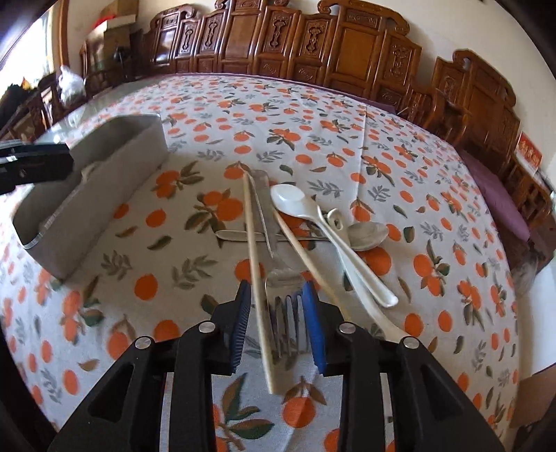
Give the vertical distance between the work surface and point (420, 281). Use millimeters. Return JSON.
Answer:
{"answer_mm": 0}
